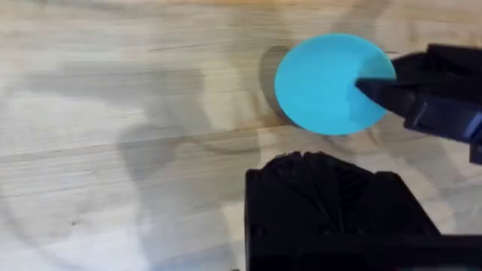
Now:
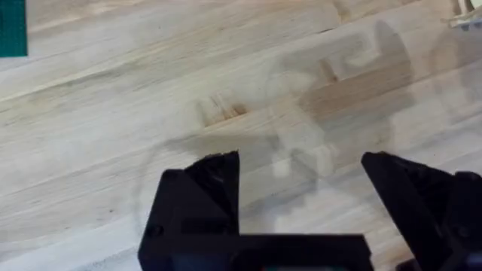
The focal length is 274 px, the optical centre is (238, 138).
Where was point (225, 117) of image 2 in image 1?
[262, 124]
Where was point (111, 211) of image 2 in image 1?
[74, 224]
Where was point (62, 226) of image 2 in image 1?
out of view
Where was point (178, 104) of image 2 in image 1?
[208, 89]
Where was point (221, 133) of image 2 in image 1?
[252, 143]
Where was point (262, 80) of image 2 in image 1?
hidden
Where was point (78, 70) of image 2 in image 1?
out of view
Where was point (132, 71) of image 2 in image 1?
[155, 19]
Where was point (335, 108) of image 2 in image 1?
[374, 142]
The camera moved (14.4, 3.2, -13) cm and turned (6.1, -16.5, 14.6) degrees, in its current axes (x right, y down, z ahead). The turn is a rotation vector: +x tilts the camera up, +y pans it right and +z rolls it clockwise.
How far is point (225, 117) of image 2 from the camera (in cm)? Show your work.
Match in image 1: (262, 124)
Lens distortion: small
With the camera's turn undone = (262, 124) rotated by (-6.1, 16.5, -14.6) degrees = (344, 137)
Disparity in x = 344 - 225 = 119 px
Pixels from centre = 344 - 238 = 106 px
Depth = (focal length · move right - pixels from centre · move ahead) / disparity = (274 · 14.4 - 106 · (-13)) / 119 = (3945.6 - (-1378)) / 119 = 5323.6 / 119 = 44.7 cm
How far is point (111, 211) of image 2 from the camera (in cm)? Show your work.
Match in image 1: (74, 224)
Lens distortion: small
With the camera's turn undone = (74, 224) rotated by (-6.1, 16.5, -14.6) degrees = (190, 273)
Disparity in x = 190 - 111 = 79 px
Pixels from centre = 190 - 238 = -48 px
Depth = (focal length · move right - pixels from centre · move ahead) / disparity = (274 · 14.4 - (-48) · (-13)) / 79 = (3945.6 - 624) / 79 = 3321.6 / 79 = 42.0 cm
